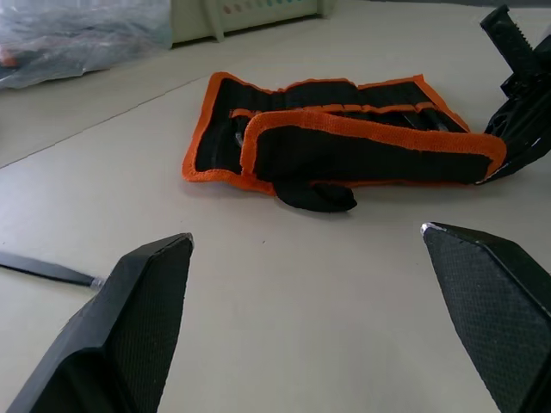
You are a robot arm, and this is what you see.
How far away does the spot at (344, 142) sit from the point where this was shot, in centimetres?
=> ~18.3cm.
Check whether the spot at (276, 91) lies at a greater depth than the spot at (280, 196). True or false?
=> True.
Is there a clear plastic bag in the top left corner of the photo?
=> Yes, there is.
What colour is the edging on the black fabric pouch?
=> The edging on the pouch is orange.
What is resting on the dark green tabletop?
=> The tabletop is not dark green but a pale off-white, and a fabric pouch is among the things resting on it.
